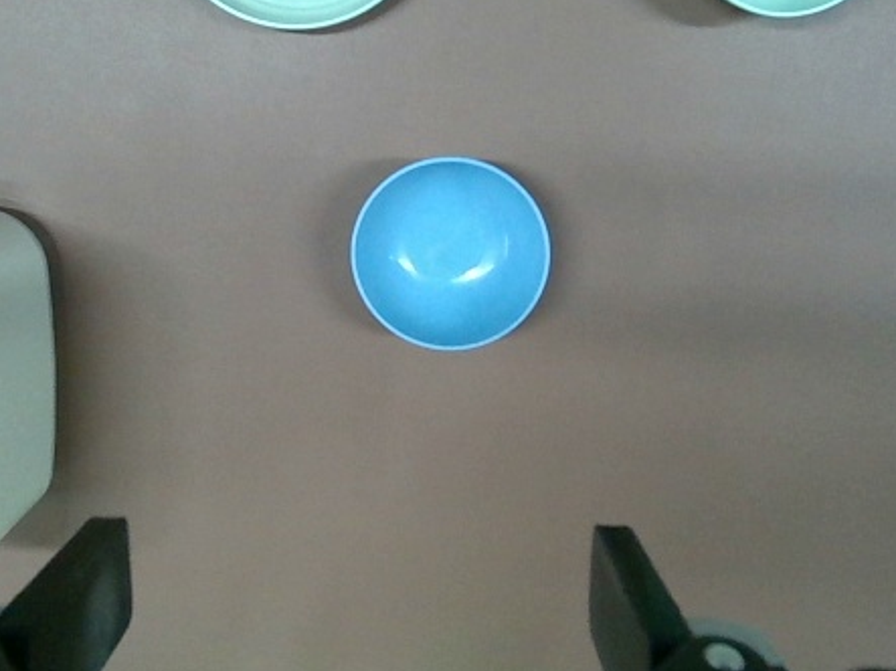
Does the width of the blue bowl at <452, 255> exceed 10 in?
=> No
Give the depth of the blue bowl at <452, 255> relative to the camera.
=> It's 23.0 in away.
